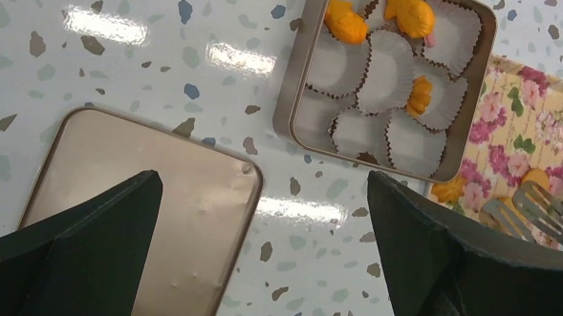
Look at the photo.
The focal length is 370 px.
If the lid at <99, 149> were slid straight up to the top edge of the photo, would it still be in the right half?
no

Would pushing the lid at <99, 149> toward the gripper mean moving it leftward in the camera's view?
no

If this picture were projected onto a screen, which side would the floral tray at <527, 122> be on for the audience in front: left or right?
right

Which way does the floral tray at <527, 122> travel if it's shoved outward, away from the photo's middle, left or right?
right

